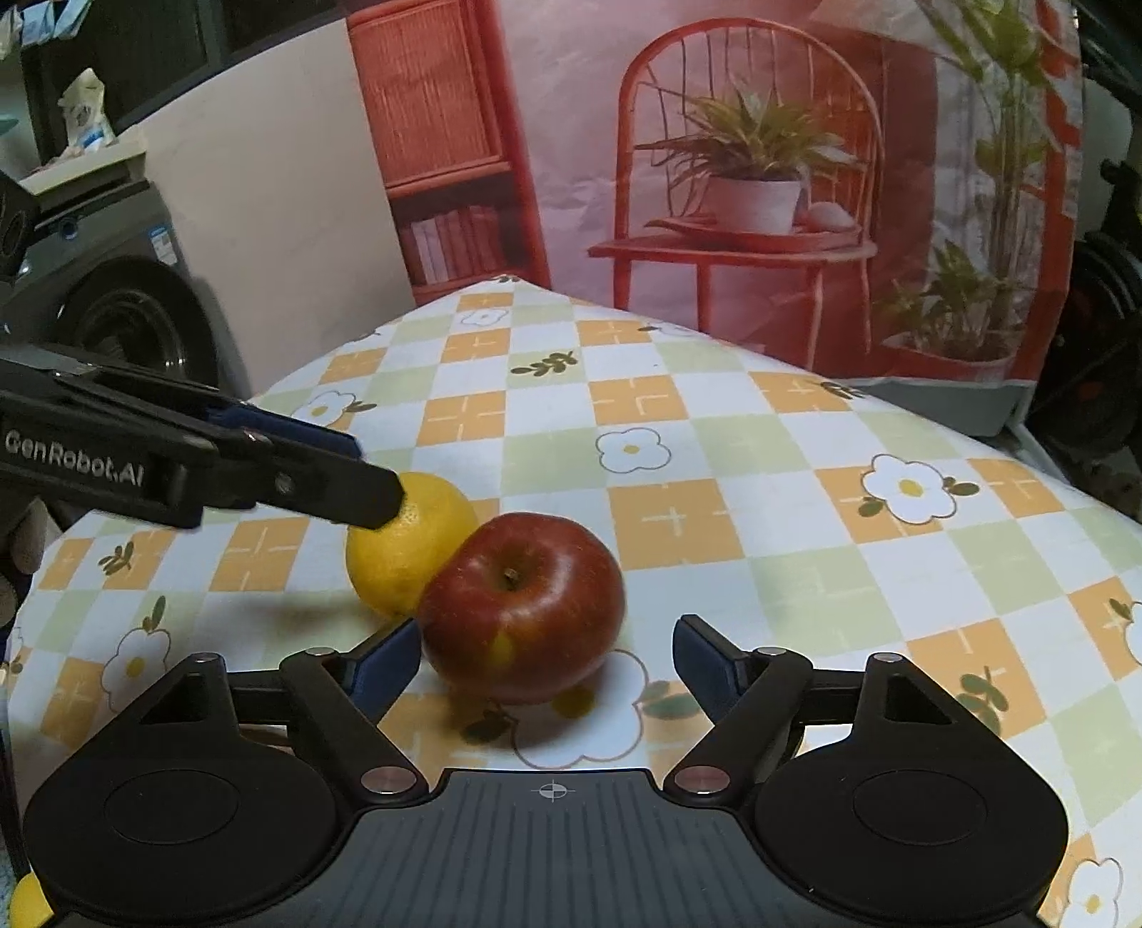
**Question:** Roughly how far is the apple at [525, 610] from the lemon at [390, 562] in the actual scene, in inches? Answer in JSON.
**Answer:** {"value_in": 2.6}

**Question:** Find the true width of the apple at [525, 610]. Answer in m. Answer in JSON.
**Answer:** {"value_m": 0.057}

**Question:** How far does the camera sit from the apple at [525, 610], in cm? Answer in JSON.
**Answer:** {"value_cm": 15.1}

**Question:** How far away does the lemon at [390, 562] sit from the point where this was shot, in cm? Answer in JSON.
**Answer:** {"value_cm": 19.0}

